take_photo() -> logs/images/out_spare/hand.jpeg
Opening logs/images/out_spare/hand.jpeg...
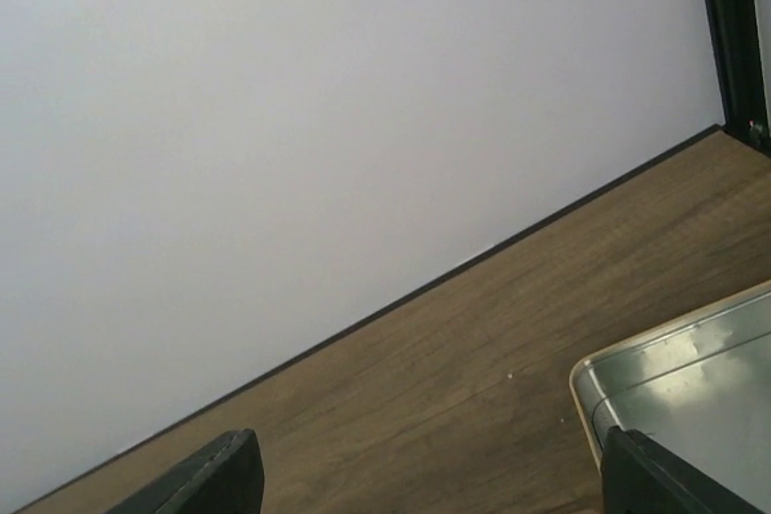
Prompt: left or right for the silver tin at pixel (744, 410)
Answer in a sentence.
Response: It's right for the silver tin at pixel (744, 410).

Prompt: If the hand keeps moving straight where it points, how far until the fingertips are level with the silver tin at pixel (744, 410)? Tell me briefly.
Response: Around 19.8 cm to go.

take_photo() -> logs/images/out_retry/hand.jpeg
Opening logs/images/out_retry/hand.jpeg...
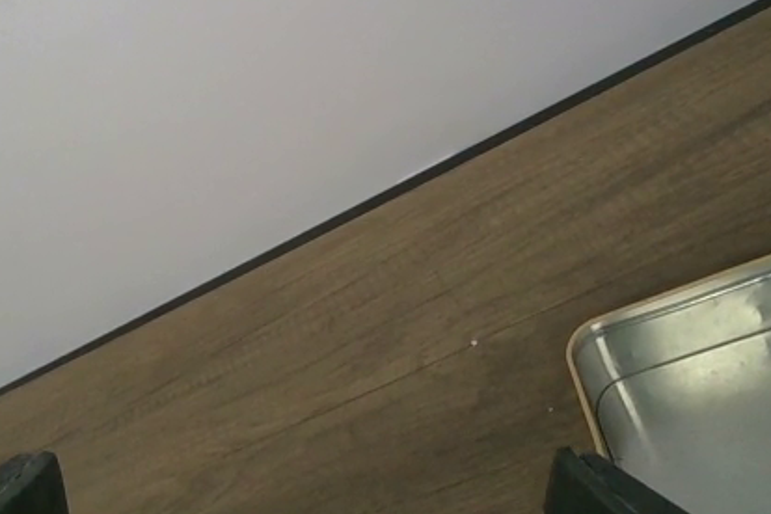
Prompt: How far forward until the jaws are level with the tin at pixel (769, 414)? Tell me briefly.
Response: About 19.2 cm.

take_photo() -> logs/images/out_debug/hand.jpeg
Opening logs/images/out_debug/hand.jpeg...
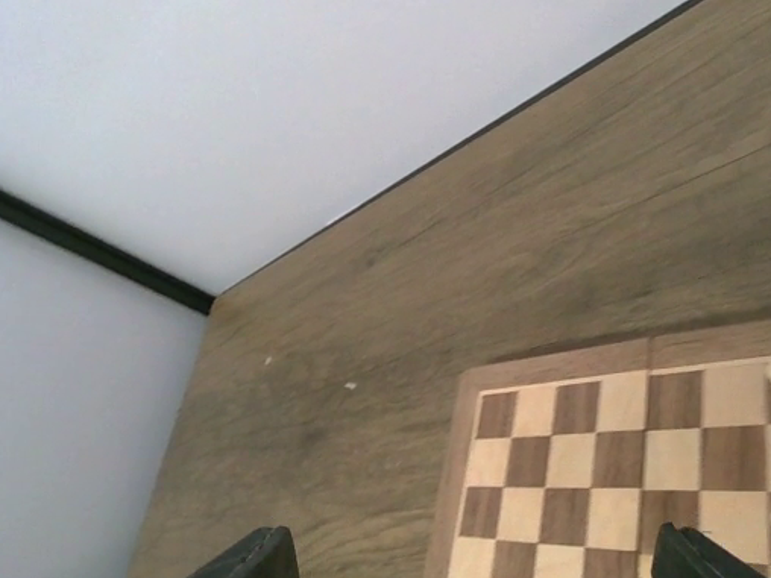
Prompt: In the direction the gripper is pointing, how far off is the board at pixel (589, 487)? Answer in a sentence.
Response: It's 18.4 cm.

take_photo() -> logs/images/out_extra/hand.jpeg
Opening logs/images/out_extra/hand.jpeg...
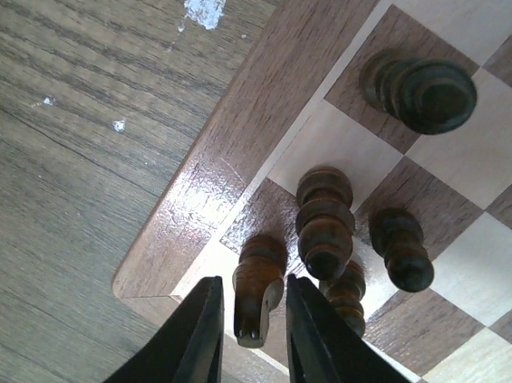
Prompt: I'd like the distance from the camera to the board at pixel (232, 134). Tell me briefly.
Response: 11.4 cm or so.

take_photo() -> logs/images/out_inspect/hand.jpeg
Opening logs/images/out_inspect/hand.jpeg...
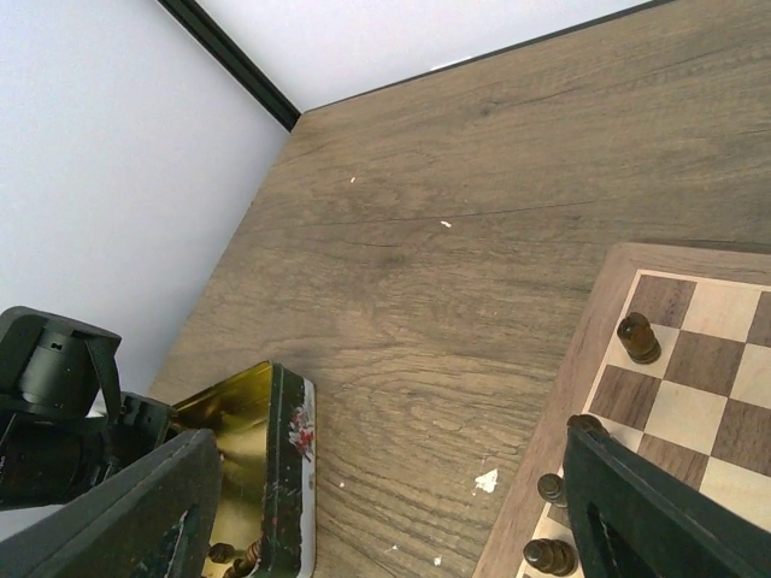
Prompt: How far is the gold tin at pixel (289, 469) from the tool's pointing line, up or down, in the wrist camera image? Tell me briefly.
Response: About 21.1 cm down.

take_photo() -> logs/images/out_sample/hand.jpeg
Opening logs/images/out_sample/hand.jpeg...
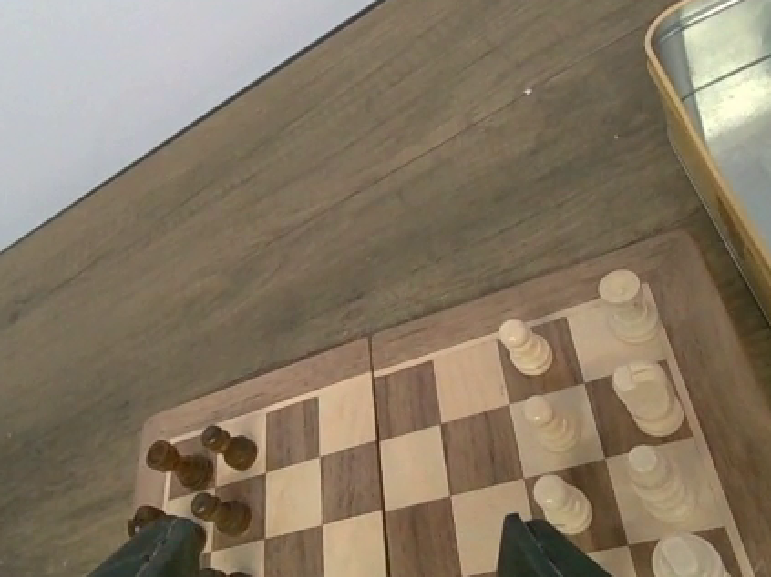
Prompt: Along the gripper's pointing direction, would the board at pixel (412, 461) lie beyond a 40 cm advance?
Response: no

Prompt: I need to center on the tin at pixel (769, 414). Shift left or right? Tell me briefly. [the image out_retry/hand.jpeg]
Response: Looks like right.

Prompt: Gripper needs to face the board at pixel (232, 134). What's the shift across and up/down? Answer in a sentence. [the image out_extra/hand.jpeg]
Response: Shift it 0.7 cm left and 3.4 cm up.

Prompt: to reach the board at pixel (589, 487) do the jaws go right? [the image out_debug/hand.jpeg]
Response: yes

